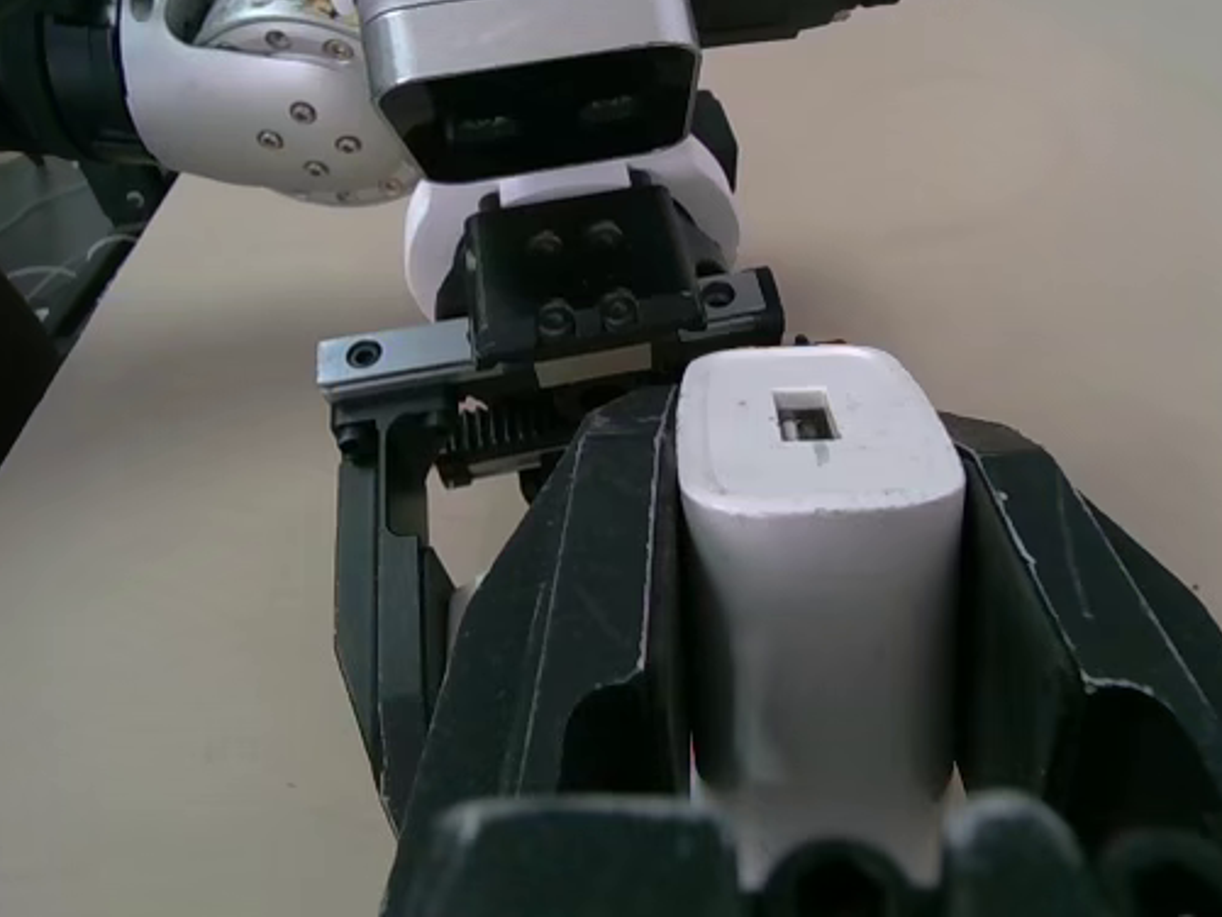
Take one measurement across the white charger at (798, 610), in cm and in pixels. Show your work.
Actual span ≈ 1.9 cm
Endpoints: (693, 610), (952, 610)
Apparent span = 952 - 693 = 259 px
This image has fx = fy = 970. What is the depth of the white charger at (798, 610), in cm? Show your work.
Distance = focal length × actual span / apparent span = 970 × 1.9 / 259 = 7.1 cm
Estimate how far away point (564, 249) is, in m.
0.159
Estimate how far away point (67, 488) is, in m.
0.237
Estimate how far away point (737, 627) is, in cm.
7.1
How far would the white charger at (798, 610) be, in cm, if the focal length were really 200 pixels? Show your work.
Distance = focal length × actual span / apparent span = 200 × 1.9 / 259 = 1.5 cm
